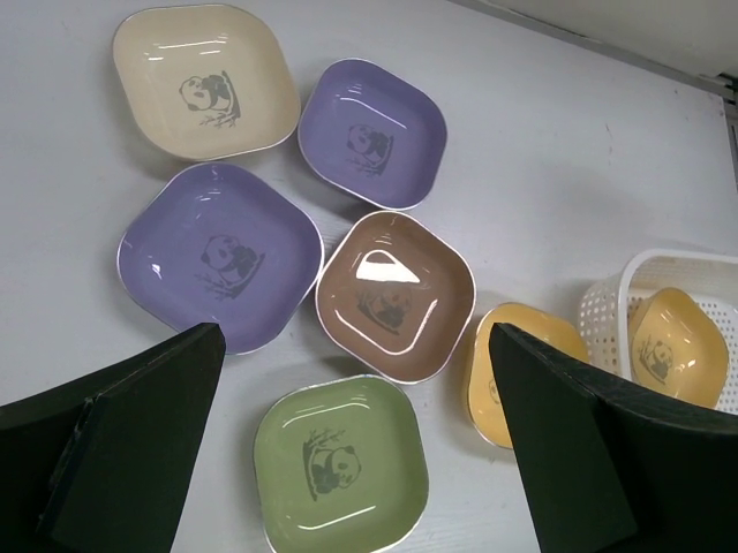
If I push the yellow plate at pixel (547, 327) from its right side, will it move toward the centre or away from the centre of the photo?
Toward the centre.
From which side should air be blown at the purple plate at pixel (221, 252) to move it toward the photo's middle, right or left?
Left.
